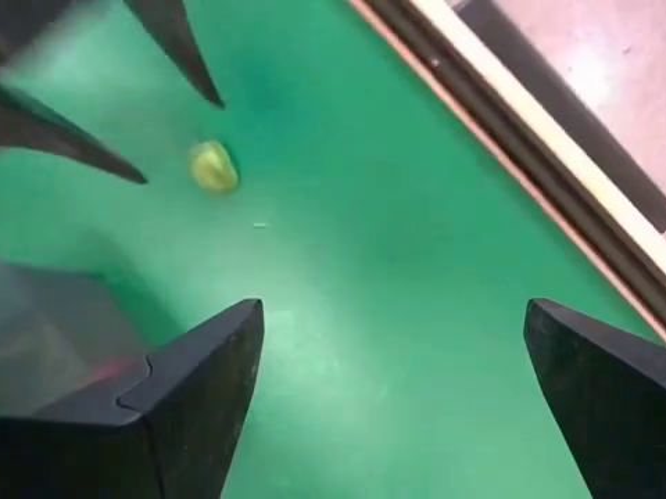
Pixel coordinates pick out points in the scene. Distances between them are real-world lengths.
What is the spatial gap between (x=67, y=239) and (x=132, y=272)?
0.183 ft

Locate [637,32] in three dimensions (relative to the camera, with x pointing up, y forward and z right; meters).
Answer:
(0.557, 1.098, 0.781)

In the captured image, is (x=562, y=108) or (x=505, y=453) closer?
(x=505, y=453)

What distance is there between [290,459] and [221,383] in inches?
10.78

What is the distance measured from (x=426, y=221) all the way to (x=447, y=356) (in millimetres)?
97

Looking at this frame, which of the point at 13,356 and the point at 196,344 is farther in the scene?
the point at 13,356

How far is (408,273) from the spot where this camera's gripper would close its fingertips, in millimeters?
215

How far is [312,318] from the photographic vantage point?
327 mm

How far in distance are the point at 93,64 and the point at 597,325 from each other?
380 millimetres

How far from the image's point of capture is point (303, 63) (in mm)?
331

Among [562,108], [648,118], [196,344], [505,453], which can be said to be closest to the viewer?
[196,344]

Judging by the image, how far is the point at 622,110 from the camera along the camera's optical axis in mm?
1094

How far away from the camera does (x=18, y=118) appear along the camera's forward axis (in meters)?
0.199

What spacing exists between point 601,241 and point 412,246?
12.9cm

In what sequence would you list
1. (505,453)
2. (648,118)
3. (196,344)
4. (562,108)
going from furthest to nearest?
1. (648,118)
2. (562,108)
3. (505,453)
4. (196,344)

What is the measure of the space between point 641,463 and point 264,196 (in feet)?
0.955

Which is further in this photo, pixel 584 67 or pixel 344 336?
pixel 584 67

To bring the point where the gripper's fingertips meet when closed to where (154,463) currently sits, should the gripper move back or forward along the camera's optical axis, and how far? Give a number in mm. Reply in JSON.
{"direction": "back", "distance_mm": 45}

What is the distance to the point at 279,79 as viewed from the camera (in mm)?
332

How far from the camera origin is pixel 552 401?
0.306ft

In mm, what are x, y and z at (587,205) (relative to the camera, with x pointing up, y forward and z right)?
(30, 298, 175)

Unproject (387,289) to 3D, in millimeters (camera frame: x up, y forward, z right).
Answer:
(-28, 322, 39)

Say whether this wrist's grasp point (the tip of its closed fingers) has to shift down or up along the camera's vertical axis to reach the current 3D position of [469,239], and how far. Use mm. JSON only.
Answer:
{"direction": "up", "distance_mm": 26}

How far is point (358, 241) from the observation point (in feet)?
1.065

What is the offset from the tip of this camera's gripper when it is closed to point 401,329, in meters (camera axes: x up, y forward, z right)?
(-0.038, 0.212, 0.031)

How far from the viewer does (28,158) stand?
352 mm

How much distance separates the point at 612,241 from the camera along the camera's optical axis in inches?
11.65
